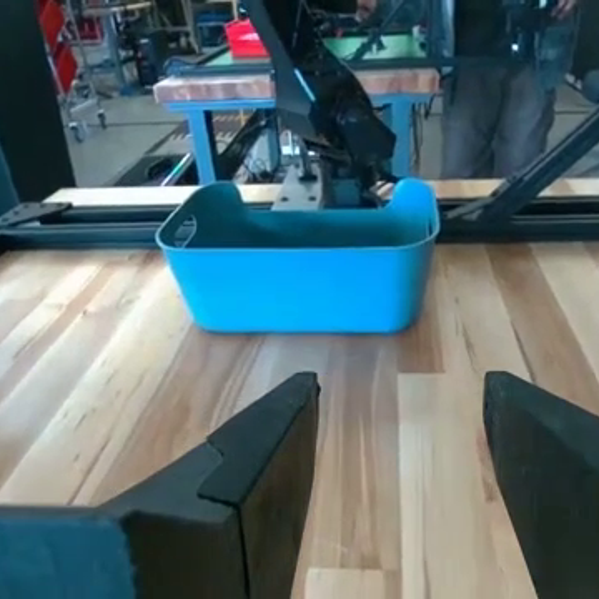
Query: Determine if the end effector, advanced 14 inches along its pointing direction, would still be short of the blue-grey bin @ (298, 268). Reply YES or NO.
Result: NO.
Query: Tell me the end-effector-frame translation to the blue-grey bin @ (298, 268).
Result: 5.3 centimeters left, then 4.7 centimeters down, then 25.6 centimeters forward.
